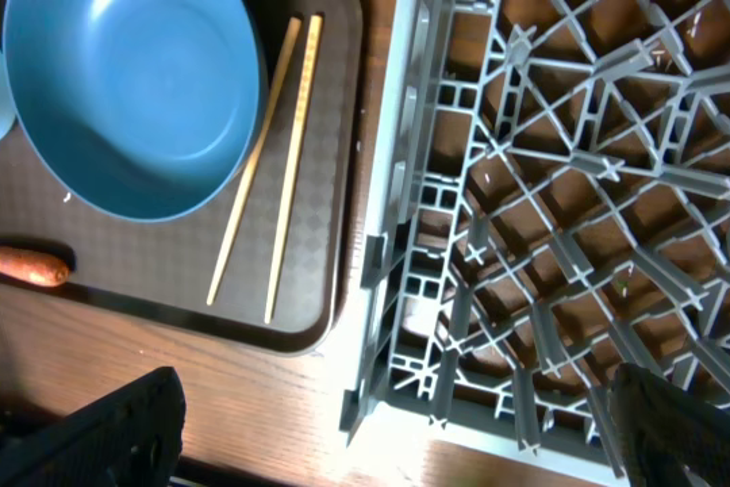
After exchanging the two side halves of this picture, would the right half contain the pale blue bowl at 137,75? Return JSON.
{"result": "yes"}
If this photo were flipped top to bottom, which half would the pale blue bowl at 137,75 appear in, left or right? Return JSON.
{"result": "left"}
